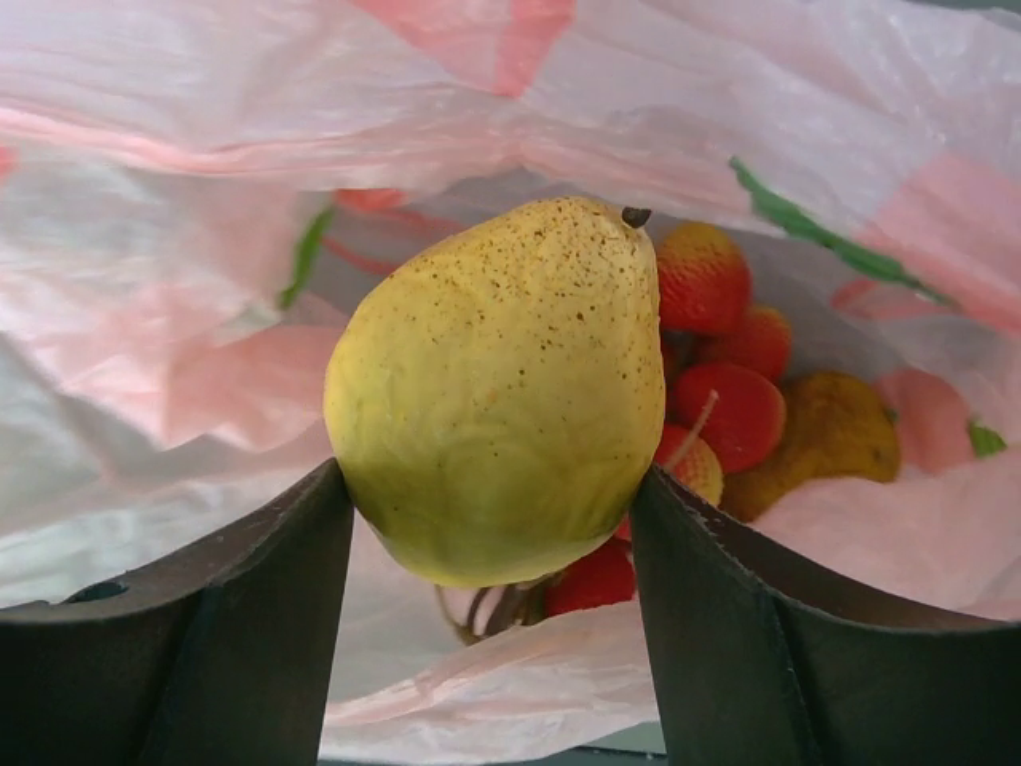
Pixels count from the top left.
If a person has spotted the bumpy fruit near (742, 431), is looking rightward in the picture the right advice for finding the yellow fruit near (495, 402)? no
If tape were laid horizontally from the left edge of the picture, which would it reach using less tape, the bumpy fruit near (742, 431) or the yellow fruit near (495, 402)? the yellow fruit
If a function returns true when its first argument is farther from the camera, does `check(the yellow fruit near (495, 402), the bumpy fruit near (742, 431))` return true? no
